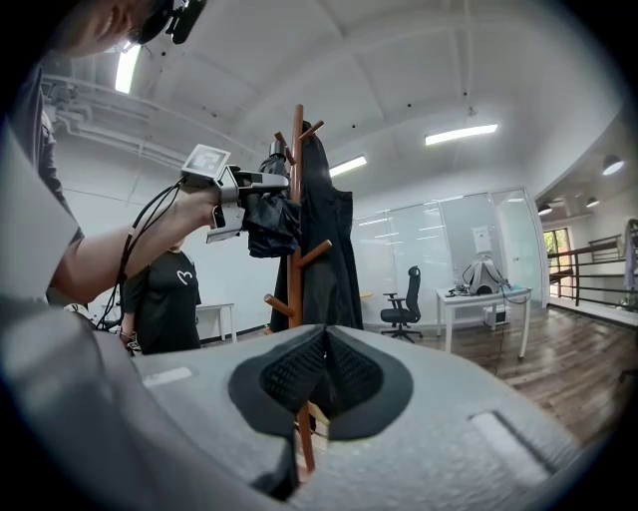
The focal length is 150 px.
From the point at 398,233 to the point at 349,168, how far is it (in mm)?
1658

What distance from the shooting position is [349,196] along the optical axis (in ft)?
1.240

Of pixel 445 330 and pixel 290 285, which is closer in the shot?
pixel 290 285

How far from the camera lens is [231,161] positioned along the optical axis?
2.345 metres

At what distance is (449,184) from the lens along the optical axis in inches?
94.40

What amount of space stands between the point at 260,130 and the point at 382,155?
268.2 cm

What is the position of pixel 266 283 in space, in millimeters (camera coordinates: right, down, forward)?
(-1231, 720, 3212)

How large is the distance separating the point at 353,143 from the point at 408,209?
181.0 cm

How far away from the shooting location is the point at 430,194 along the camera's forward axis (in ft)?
8.649

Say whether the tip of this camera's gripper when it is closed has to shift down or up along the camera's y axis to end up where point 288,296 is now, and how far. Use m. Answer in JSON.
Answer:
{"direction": "down", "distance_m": 0.055}

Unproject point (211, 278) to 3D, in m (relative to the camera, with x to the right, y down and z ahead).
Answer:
(-1.876, 0.466, 2.224)

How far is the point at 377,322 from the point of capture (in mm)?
2988

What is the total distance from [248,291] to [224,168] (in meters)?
3.059

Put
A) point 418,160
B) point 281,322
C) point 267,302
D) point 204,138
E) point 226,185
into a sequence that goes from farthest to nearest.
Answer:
1. point 418,160
2. point 204,138
3. point 281,322
4. point 267,302
5. point 226,185

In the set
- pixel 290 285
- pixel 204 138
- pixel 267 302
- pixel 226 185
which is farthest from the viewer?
pixel 204 138

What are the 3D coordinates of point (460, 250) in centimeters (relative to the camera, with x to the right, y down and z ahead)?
(256.8, -3.0, 223.7)

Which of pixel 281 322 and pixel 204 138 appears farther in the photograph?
pixel 204 138

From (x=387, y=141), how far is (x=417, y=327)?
3717mm

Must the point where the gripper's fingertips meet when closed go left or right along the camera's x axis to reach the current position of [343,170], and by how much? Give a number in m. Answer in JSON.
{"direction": "right", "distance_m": 0.390}

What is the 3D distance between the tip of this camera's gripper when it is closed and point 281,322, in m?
0.402

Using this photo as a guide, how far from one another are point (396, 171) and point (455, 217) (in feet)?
5.375

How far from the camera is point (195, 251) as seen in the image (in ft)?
6.752

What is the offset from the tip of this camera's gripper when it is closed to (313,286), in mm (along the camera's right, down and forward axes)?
(-12, 28, 233)

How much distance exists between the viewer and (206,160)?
18.8cm

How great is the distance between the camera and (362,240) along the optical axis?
3438mm

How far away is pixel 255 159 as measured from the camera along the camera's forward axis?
2654mm

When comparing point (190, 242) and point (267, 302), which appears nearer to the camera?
point (267, 302)
